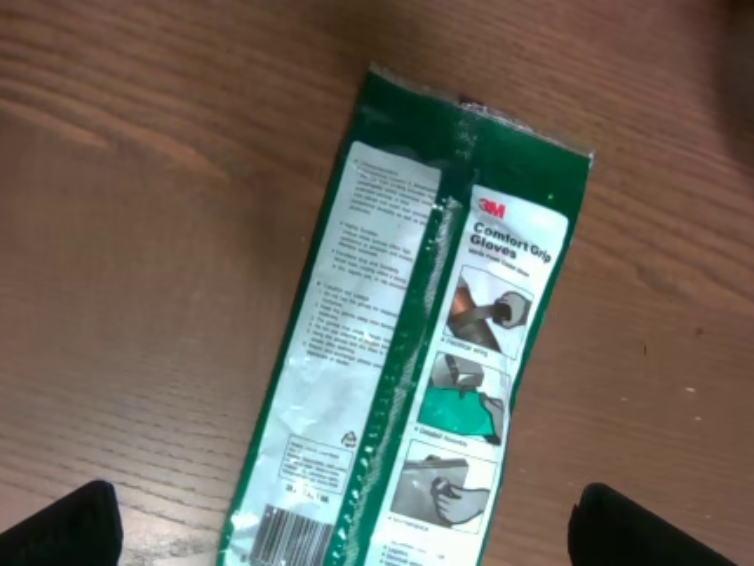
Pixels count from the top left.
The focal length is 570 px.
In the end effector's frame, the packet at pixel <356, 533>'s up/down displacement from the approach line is 154 mm down.
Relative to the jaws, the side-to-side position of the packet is 7 mm right.
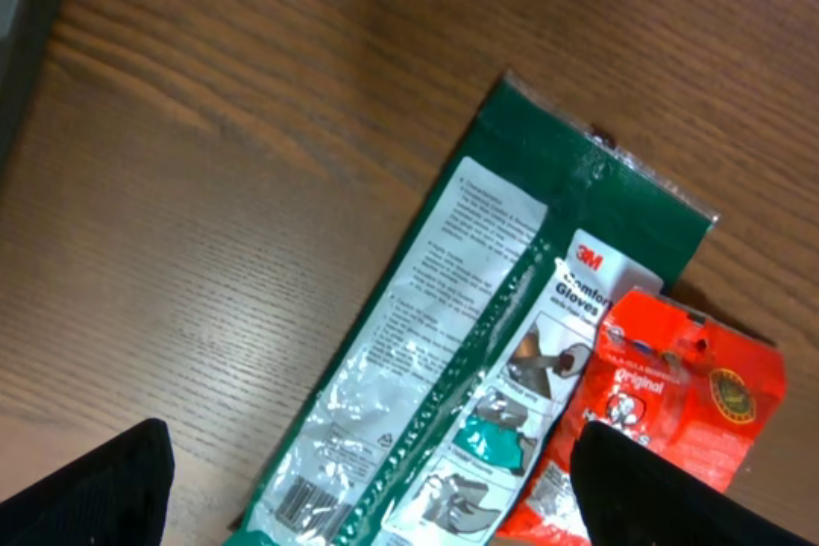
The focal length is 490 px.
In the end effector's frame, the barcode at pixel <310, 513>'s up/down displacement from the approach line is 173 mm down.
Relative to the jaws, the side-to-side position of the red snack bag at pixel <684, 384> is 162 mm right.
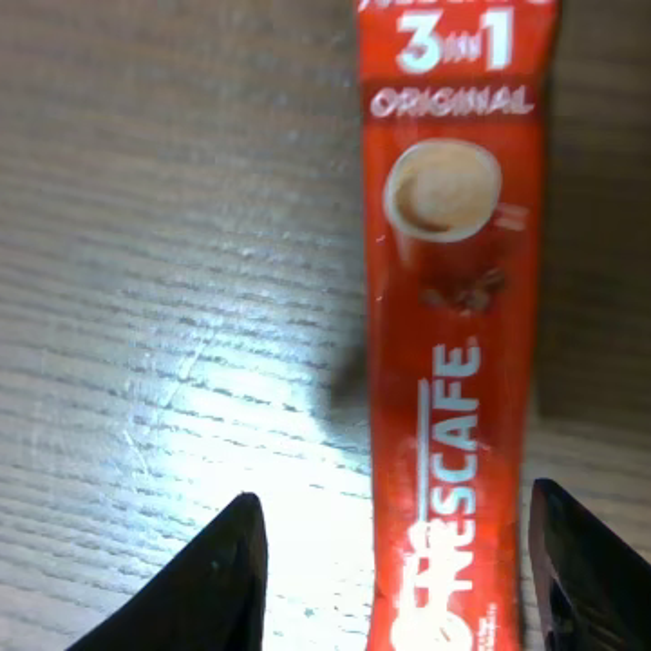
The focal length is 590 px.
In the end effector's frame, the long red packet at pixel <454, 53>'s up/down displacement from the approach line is 71 mm up.
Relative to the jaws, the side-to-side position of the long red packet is 11 mm right.
